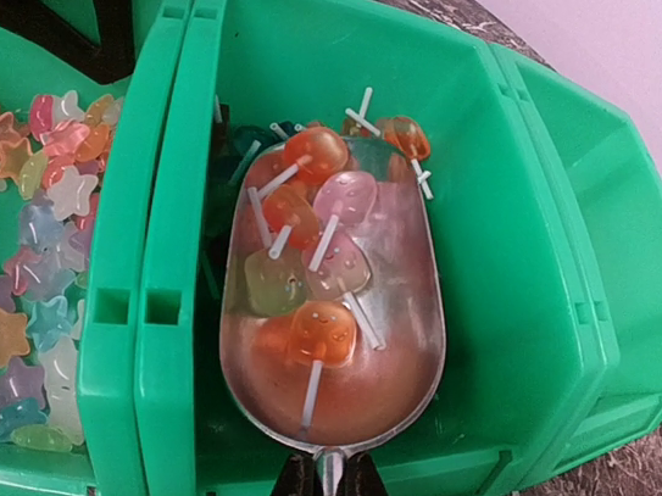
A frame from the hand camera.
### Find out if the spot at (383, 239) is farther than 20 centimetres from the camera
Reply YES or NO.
NO

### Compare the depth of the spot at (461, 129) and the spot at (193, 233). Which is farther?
That would be the spot at (461, 129).

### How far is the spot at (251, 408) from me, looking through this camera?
Roughly 9.6 centimetres.

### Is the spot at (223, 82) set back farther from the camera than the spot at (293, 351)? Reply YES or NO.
YES

